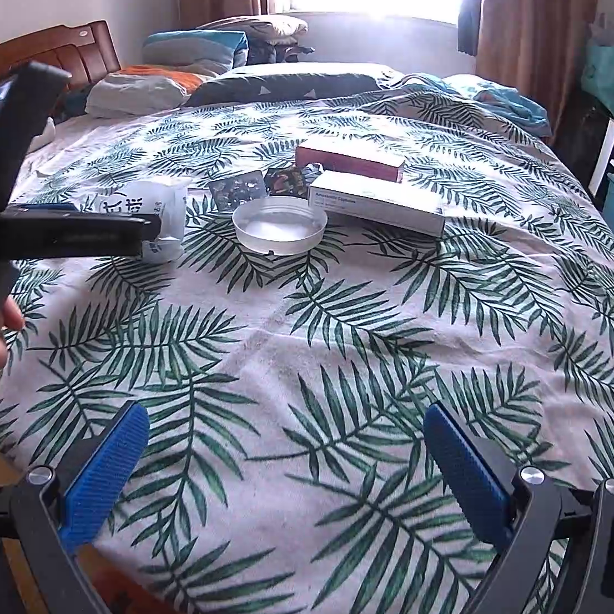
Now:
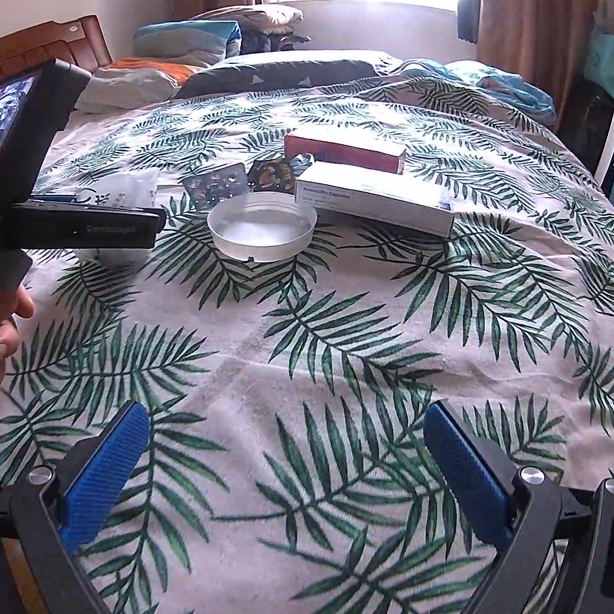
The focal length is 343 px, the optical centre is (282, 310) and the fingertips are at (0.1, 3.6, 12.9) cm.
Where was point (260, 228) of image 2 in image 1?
[277, 227]
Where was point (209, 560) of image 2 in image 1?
[243, 495]
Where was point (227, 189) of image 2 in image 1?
[248, 193]
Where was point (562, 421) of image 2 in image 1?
[537, 385]
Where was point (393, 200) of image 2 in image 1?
[393, 205]
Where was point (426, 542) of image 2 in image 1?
[425, 478]
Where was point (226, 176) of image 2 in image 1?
[247, 181]
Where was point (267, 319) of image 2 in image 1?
[287, 300]
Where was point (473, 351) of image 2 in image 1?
[460, 328]
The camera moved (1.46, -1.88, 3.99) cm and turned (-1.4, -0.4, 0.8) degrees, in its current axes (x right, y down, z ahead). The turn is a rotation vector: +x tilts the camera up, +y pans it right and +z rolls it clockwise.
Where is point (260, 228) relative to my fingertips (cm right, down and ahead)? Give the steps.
Same point in image 1: (277, 227)
Lens distortion: small
With the camera's turn undone = (277, 227) rotated by (1.4, 0.4, -0.8) degrees = (278, 218)
Parallax in x = 278 − 260 = 18 px
Pixels from centre = 278 − 282 = -4 px
Depth = (focal length × move right − pixels from centre × move ahead) ÷ parallax = (343 × 1.46 − (-4) × 3.99) ÷ 18 = (500.78 − (-15.96)) ÷ 18 = 516.74 ÷ 18 = 28.7 cm
Right of the camera = (x − centre x) × depth ÷ focal length = (260 − 282) × 28.7 ÷ 343 = -1.8 cm
Down from the camera = (y − centre y) × depth ÷ focal length = (228 − 310) × 28.7 ÷ 343 = -6.9 cm
Offset = (right, down, depth) − fingertips = (-1.8, -6.9, 28.7) − (0.1, 3.6, 12.9) = (-1.9, -10.5, 15.8) cm
Would the fingertips close on that exact spot? no
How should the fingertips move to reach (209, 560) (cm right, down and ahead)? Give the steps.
Same point in image 1: (243, 495)
Lens distortion: too large to triangulate
Estimated depth ≈ 11.7 cm
Right of the camera ≈ -3.2 cm
Down from the camera ≈ 10.9 cm
Offset = (right, down, depth) − fingertips = (-3.2, 10.9, 11.7) − (0.1, 3.6, 12.9) = (-3.3, 7.3, -1.2) cm
Would the fingertips close on that exact spot? no
